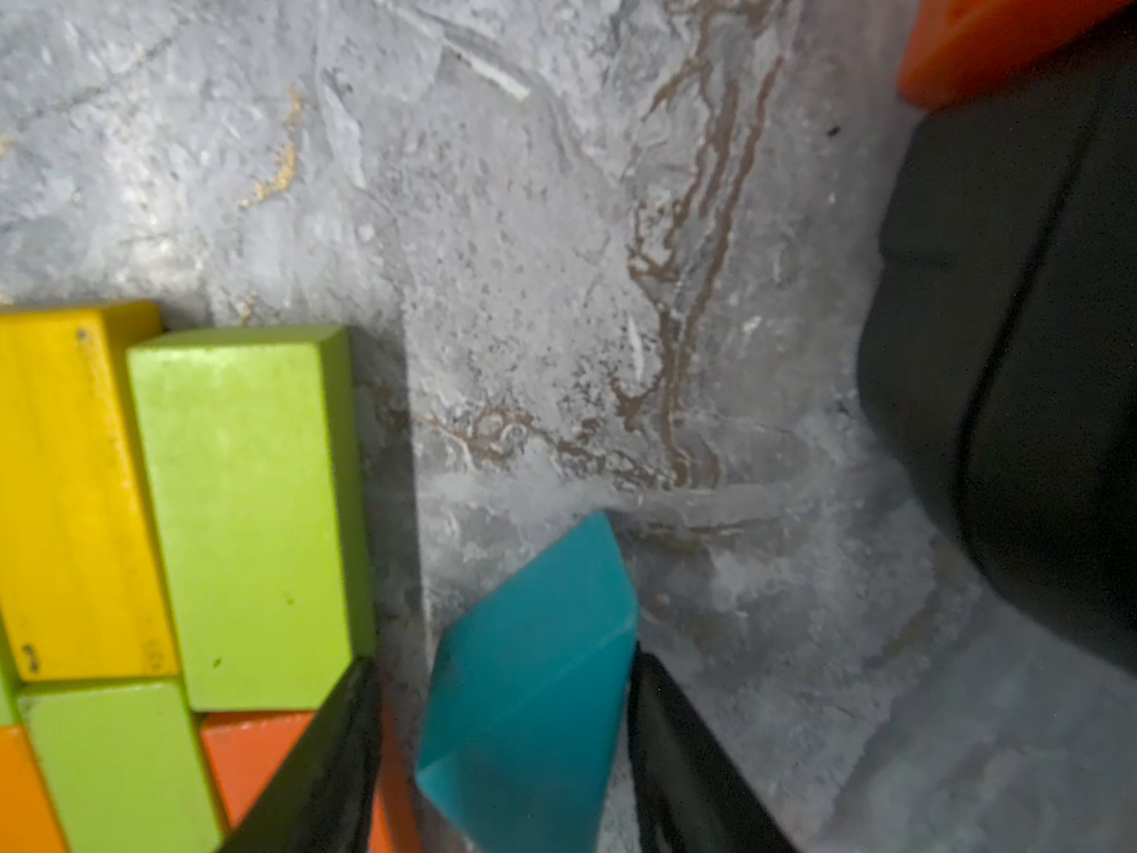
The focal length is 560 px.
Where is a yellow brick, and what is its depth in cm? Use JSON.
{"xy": [30, 377], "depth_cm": 8.4}
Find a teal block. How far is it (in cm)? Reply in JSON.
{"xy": [534, 658], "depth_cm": 8.6}
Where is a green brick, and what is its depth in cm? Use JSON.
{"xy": [243, 395], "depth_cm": 8.3}
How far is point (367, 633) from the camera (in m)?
0.102
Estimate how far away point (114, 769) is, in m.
0.100
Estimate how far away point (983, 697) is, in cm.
11.8
